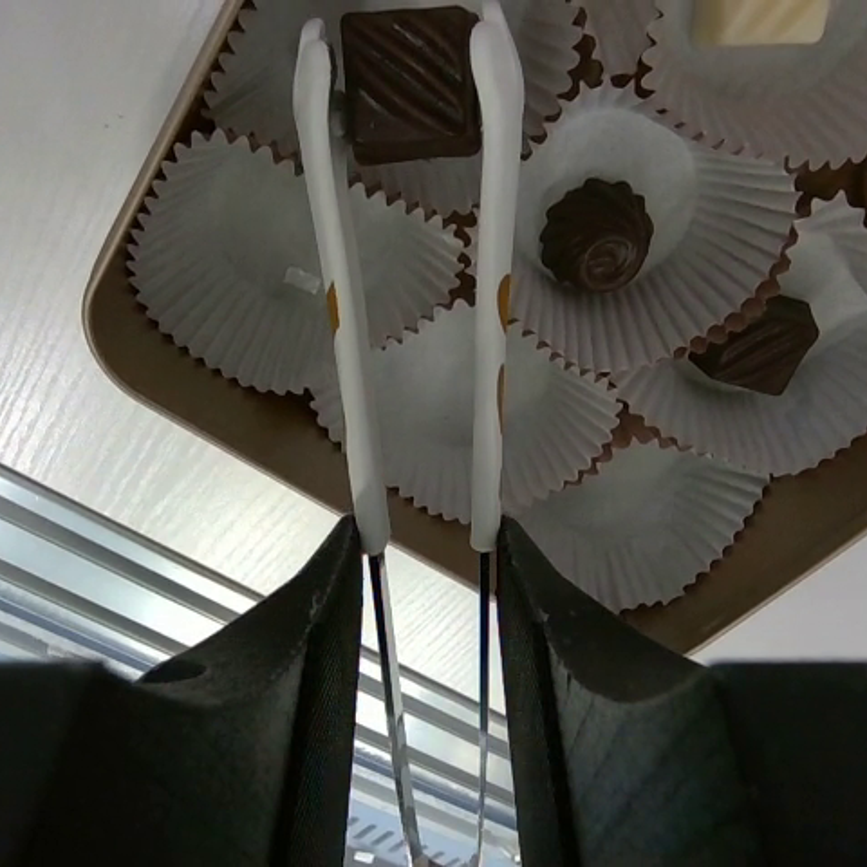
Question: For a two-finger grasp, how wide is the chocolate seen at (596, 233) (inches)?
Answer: about 1.1 inches

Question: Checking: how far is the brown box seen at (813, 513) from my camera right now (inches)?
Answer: about 7.6 inches

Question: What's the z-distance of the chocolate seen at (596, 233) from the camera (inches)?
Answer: about 7.0 inches

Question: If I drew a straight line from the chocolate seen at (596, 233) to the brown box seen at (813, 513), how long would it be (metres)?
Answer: about 0.097 metres

